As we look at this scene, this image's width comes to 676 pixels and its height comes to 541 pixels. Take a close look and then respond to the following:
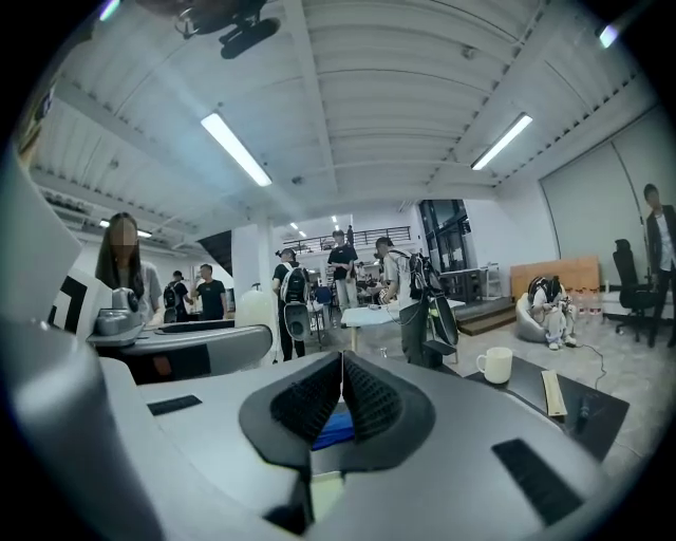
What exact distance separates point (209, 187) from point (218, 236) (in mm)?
2002

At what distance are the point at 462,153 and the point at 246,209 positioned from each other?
13.764 ft

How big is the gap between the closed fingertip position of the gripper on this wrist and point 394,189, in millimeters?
3585

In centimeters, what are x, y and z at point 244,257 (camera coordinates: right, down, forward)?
(-229.2, -38.5, 348.5)

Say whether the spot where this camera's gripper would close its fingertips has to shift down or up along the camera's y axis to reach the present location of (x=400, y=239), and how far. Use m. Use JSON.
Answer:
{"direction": "up", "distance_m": 1.181}

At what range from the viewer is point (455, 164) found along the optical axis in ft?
6.47

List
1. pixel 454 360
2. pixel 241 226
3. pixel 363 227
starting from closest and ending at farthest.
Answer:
pixel 454 360 → pixel 241 226 → pixel 363 227

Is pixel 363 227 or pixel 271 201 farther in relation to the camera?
pixel 363 227

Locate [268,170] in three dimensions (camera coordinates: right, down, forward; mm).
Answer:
(-1114, -1601, 2120)

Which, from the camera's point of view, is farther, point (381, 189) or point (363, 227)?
point (363, 227)

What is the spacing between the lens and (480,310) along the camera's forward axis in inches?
106.23

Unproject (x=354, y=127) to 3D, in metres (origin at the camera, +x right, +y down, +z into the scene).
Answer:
(0.174, -1.813, 1.573)

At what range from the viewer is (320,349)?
2.78 metres

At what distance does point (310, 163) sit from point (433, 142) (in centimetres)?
190.1

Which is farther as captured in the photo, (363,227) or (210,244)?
(363,227)

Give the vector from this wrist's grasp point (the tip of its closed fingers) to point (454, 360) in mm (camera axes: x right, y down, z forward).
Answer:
(1500, 1090, 1566)

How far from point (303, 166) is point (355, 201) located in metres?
1.27

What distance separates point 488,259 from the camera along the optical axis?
3472 mm

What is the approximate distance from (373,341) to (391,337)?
1.250ft

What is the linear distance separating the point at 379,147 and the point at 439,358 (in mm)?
2613

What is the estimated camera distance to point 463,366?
1.53 m

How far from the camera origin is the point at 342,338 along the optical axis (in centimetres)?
314.2

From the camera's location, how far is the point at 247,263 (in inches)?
138.73

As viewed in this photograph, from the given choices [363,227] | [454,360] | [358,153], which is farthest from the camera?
[363,227]

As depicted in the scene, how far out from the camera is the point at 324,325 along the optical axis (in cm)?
361.9

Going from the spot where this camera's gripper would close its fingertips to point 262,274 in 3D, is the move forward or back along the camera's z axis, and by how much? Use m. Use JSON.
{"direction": "forward", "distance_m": 2.922}

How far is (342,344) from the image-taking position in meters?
2.89
